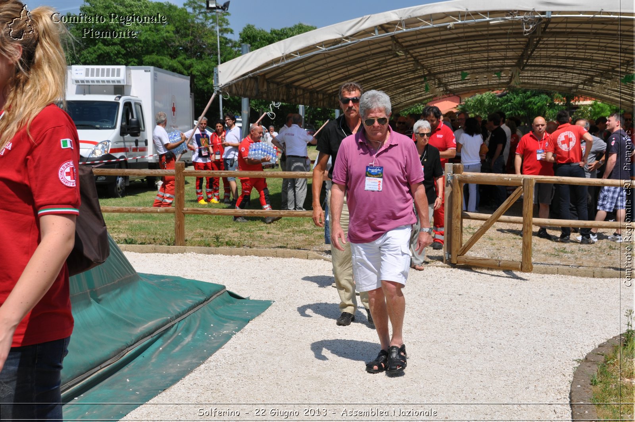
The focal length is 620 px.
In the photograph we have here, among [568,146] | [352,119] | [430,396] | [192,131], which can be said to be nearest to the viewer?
[430,396]

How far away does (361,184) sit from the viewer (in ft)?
14.7

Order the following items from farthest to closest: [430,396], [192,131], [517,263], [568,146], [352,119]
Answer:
1. [192,131]
2. [568,146]
3. [517,263]
4. [352,119]
5. [430,396]

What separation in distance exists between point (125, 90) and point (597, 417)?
51.8ft

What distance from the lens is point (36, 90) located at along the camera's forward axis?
6.01 ft

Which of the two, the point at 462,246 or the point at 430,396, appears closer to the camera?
the point at 430,396

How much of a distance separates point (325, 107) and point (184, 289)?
54.1 feet

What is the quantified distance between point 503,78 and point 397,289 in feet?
66.9

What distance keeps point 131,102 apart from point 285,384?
45.1 ft

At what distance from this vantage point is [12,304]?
170cm

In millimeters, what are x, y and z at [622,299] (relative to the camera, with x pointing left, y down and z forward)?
(-3444, 999, 6984)

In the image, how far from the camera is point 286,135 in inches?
488

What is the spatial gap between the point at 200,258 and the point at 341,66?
389 inches

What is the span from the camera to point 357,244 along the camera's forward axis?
4.51 meters

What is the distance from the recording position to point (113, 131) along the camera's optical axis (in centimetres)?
1512

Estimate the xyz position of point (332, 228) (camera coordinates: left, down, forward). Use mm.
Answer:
(-113, 130, 4703)

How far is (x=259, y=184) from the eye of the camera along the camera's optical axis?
38.6 ft

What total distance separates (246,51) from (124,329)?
40.4 feet

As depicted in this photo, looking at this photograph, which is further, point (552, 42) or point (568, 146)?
point (552, 42)

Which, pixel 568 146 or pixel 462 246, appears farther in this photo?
pixel 568 146

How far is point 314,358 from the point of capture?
15.9ft

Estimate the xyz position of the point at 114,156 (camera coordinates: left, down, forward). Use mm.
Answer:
(4928, -1332, 15047)

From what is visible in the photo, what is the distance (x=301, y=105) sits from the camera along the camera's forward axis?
1969cm
